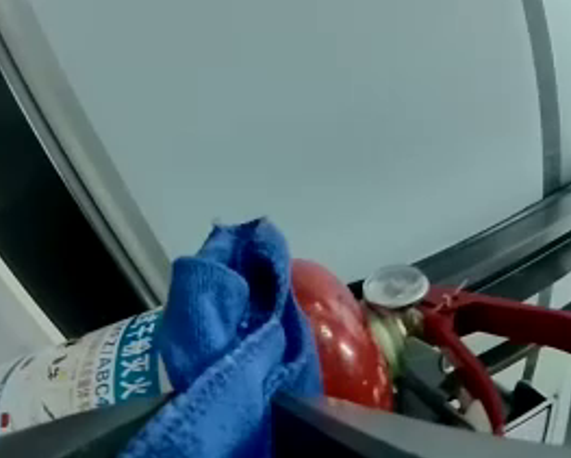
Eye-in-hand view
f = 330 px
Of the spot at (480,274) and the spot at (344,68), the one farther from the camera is the spot at (480,274).
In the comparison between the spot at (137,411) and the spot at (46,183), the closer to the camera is the spot at (137,411).
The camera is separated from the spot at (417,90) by 39.5 cm.
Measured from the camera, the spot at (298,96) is 37.2 cm away.
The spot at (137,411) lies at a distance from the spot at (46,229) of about 38.7 cm.
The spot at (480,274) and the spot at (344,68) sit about 32.4 cm from each other.
